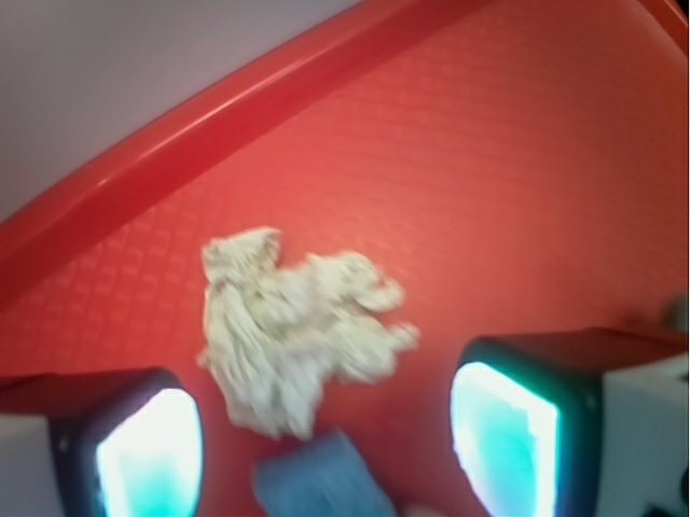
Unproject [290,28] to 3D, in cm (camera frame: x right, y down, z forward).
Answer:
(-1.4, -8.6, 12.6)

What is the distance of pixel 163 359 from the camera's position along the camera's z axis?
116mm

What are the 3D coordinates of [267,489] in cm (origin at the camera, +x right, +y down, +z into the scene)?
(-1.6, 5.9, 9.0)

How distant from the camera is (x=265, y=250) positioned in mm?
105

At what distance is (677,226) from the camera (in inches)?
5.10

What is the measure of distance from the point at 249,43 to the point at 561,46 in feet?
0.437

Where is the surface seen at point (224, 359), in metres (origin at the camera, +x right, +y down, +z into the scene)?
(-0.028, 0.026, 0.095)

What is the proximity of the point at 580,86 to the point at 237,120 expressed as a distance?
14.2cm

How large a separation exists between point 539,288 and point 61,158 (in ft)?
0.560

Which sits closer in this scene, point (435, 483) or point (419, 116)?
point (435, 483)

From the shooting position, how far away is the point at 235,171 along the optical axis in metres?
0.130

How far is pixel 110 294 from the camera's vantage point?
12.0cm

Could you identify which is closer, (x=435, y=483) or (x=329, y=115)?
(x=435, y=483)

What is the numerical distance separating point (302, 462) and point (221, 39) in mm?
134

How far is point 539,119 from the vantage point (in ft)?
0.449

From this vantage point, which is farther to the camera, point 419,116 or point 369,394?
point 419,116

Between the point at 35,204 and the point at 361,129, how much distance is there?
0.394 feet

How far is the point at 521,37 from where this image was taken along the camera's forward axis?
0.145 m

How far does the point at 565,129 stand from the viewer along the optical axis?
0.447 feet

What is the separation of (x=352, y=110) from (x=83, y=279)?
11.6cm

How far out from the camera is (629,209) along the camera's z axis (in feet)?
0.427
